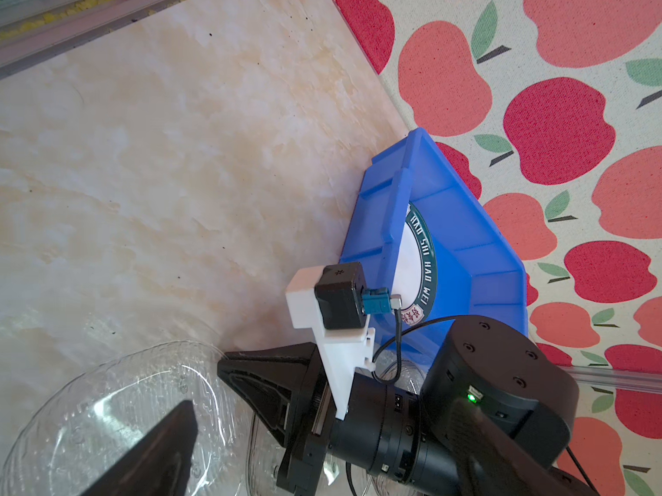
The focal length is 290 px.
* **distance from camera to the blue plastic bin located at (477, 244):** 20.4 in.
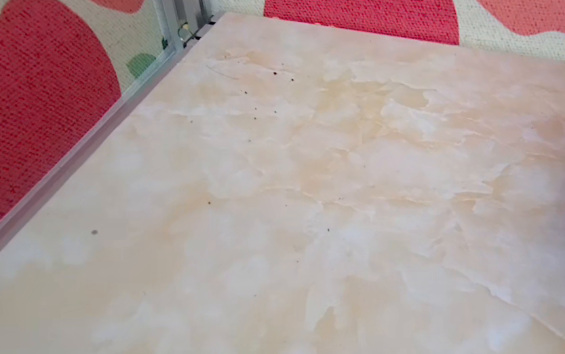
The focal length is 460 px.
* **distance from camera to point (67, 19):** 14.7 in.
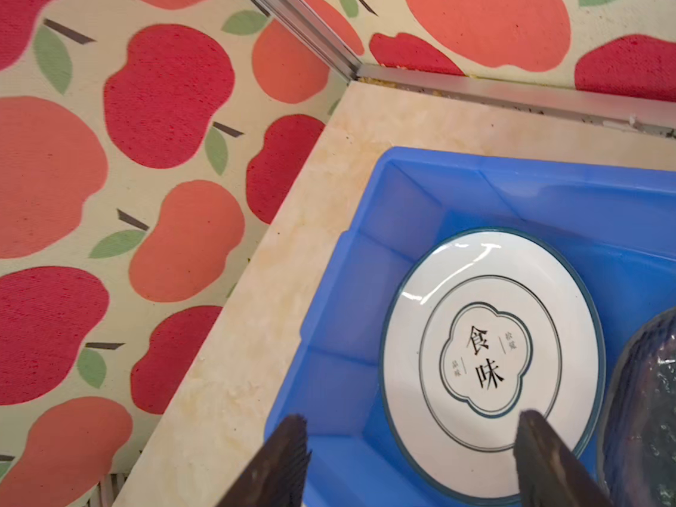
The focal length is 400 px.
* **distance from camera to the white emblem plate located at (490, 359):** 11.4 in.
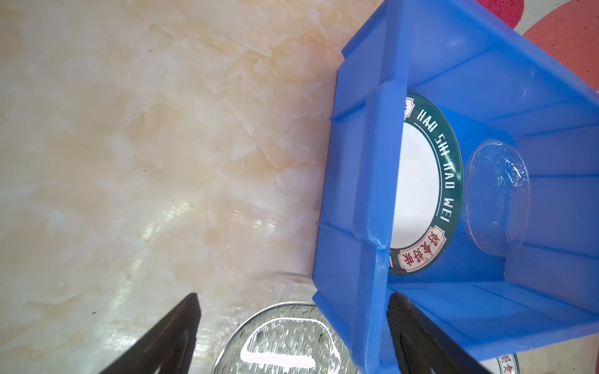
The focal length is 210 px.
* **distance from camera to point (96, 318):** 5.9 in.
